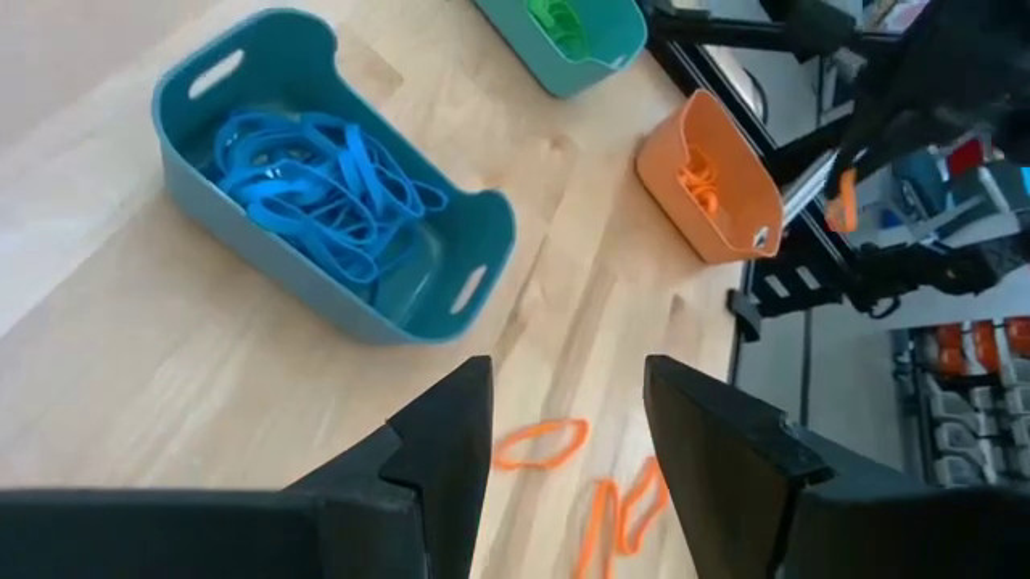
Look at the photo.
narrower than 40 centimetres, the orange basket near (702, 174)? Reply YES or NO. YES.
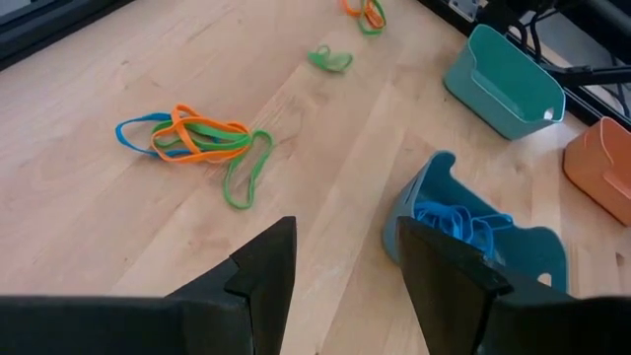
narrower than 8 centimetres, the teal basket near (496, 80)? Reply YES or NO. NO.
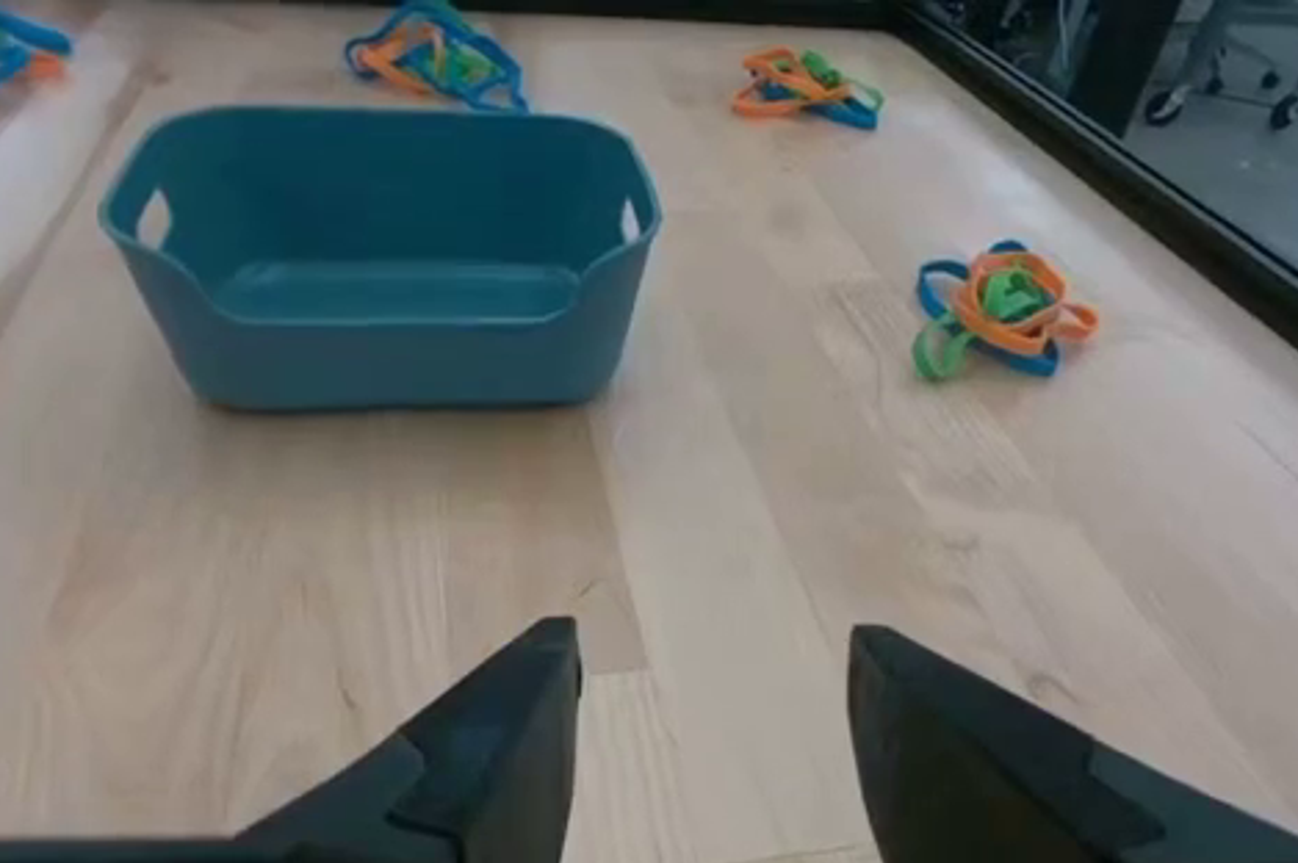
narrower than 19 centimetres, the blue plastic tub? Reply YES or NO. YES.
